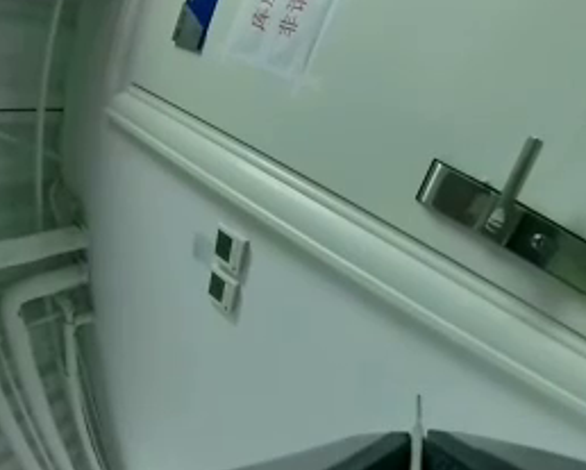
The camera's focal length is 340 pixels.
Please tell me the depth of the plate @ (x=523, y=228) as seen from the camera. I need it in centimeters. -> Approx. 39.8 centimeters.
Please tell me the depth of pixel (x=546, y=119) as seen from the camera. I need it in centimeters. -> Approx. 36.5 centimeters.
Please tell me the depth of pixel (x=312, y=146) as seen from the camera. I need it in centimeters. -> Approx. 61.0 centimeters.
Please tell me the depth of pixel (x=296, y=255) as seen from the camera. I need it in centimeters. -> Approx. 67.2 centimeters.
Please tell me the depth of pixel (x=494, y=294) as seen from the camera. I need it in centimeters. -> Approx. 44.9 centimeters.
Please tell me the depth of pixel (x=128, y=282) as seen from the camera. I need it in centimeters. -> Approx. 114.8 centimeters.
